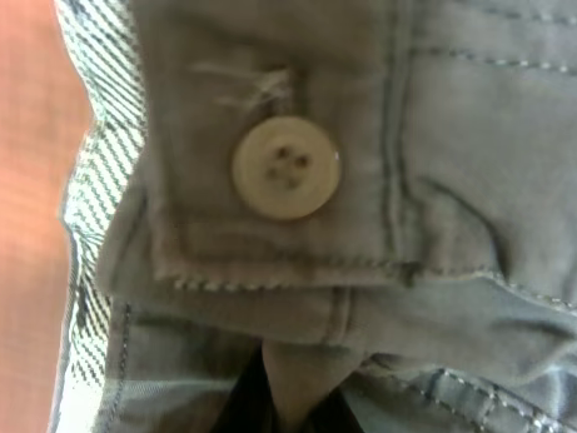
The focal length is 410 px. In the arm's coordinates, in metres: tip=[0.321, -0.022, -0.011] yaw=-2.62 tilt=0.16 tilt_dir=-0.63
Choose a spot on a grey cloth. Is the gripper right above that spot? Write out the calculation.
Grey cloth: at (485, 263)
Spot straight below the gripper: (289, 351)
Offset right in the image ~ 0.044 m
Offset up in the image ~ 0.025 m
Image right, in the arm's axes = (cos(yaw), sin(yaw)) = (cos(-2.62), sin(-2.62)) = (-0.867, -0.498)
Image up, in the arm's axes = (-sin(yaw), cos(yaw)) = (0.498, -0.867)
Move = offset right * image right + offset up * image up = 0.044 * (-0.867, -0.498) + 0.025 * (0.498, -0.867) = (-0.026, -0.044) m
Target = tip + move = (0.321, -0.022) + (-0.026, -0.044) = (0.295, -0.066) m
Distance to move = sqrt((-0.026)**2 + (-0.044)**2) = 0.051 m
Lined up (within 0.02 m)? 0.051 >= 0.02, so no
